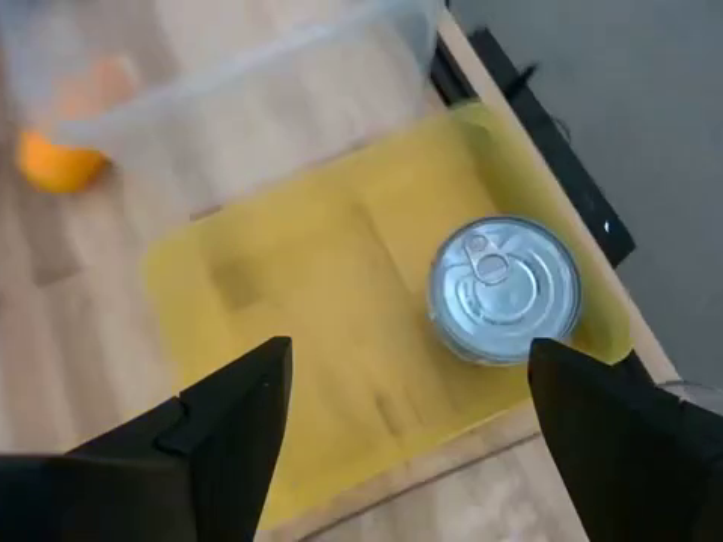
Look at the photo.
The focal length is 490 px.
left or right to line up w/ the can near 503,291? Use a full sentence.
With respect to the fingers, the can near 503,291 is located on the right.
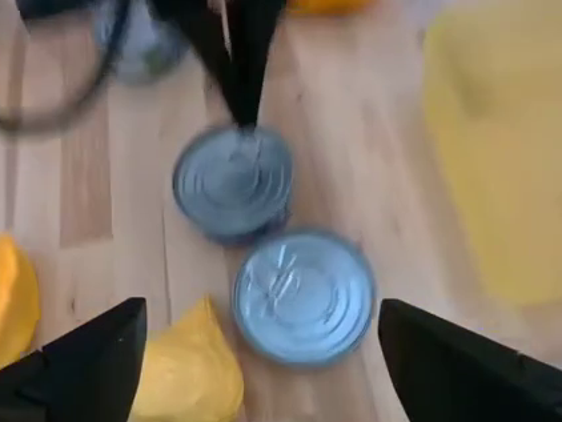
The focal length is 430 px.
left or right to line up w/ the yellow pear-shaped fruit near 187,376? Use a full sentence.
With respect to the fingers, the yellow pear-shaped fruit near 187,376 is located on the left.
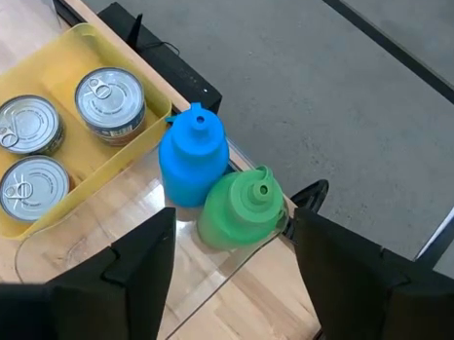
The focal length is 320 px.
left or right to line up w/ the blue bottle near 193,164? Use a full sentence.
With respect to the fingers, the blue bottle near 193,164 is located on the left.
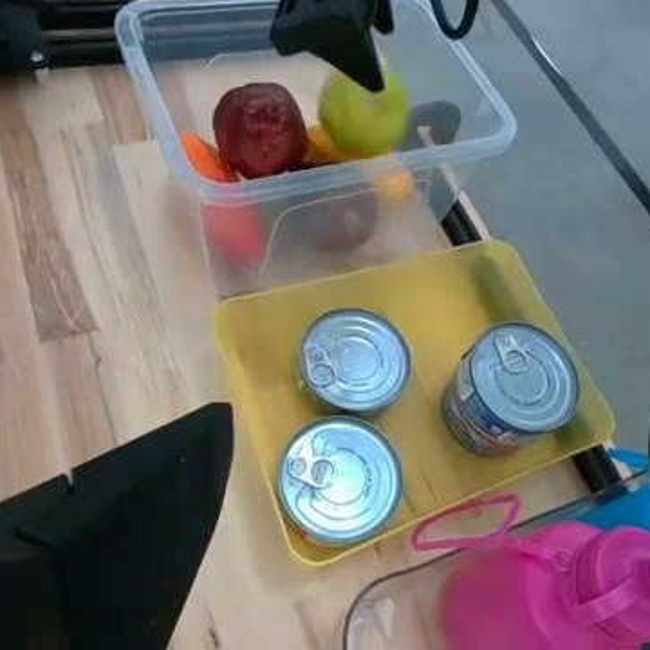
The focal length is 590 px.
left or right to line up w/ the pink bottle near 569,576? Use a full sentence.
With respect to the fingers, the pink bottle near 569,576 is located on the right.
